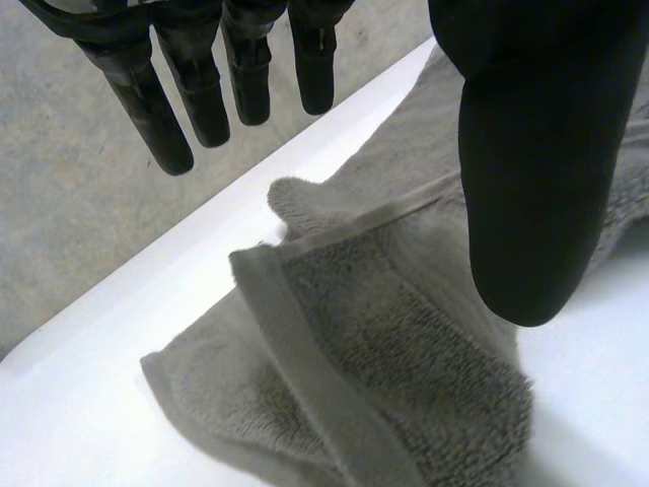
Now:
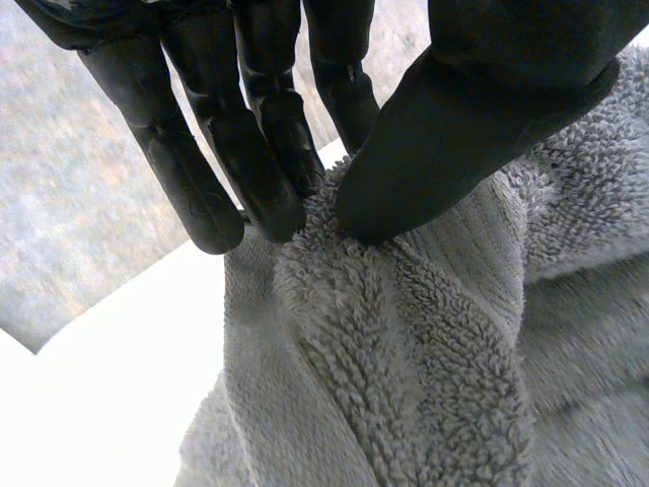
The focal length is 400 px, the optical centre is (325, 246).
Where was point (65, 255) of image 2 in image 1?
[24, 262]
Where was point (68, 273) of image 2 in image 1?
[28, 280]
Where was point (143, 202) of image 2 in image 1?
[102, 205]
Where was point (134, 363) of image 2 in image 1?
[87, 361]
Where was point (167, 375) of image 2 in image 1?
[115, 368]
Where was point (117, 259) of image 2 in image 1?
[79, 264]
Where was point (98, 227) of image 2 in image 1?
[58, 233]
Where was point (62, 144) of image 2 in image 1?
[14, 150]
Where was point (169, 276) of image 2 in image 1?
[130, 277]
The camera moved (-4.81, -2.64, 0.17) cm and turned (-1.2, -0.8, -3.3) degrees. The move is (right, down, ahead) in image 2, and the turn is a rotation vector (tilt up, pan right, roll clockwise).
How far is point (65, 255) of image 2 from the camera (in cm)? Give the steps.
Same point in image 1: (24, 262)
Lens distortion: small
Corrected for the turn = (24, 262) rotated by (1.2, 0.8, 3.3) degrees = (33, 236)
Disparity in x = 33 − 65 = -32 px
Pixels from centre = 33 − 325 = -292 px
Depth = (focal length × move right − pixels from centre × move ahead) ÷ disparity = (400 × (-4.81) − (-292) × 0.17) ÷ (-32) = (-1924 − (-49.64)) ÷ (-32) = -1874.36 ÷ (-32) = 58.6 cm
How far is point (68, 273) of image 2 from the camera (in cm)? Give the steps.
Same point in image 1: (28, 280)
Lens distortion: small
Corrected for the turn = (28, 280) rotated by (1.2, 0.8, 3.3) degrees = (36, 254)
Disparity in x = 36 − 68 = -32 px
Pixels from centre = 36 − 325 = -289 px
Depth = (focal length × move right − pixels from centre × move ahead) ÷ disparity = (400 × (-4.81) − (-289) × 0.17) ÷ (-32) = (-1924 − (-49.13)) ÷ (-32) = -1874.87 ÷ (-32) = 58.6 cm
